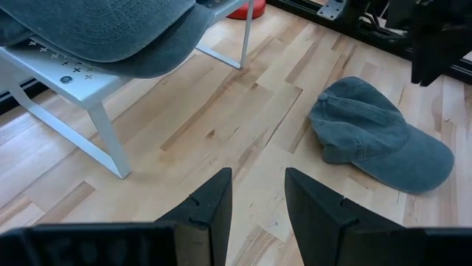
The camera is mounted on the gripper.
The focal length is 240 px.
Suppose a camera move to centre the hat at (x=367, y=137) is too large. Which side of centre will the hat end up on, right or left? Left.
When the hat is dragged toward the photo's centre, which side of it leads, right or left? Left.
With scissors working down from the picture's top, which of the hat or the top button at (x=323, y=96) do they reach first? The top button.
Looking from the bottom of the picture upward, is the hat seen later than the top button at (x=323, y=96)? No.
